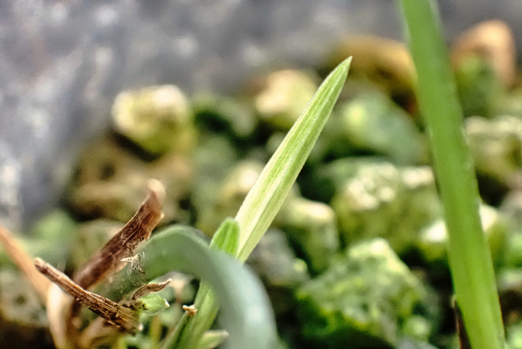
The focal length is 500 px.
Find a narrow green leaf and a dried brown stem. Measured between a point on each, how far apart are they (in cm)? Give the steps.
Narrow green leaf: pixel (287, 163), depth ≈ 4.0 cm
Dried brown stem: pixel (124, 238), depth ≈ 4.0 cm
Offset in the image plane ≈ 1.4 cm
Depth offset = 4.0 - 4.0 = 0.0 cm
Distance = √(offset in the image plane² + depth offset²) = √(1.4² + 0.0²) = 1.4 cm
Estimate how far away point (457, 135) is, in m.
0.038
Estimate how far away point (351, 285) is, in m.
0.059
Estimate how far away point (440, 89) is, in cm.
3.9
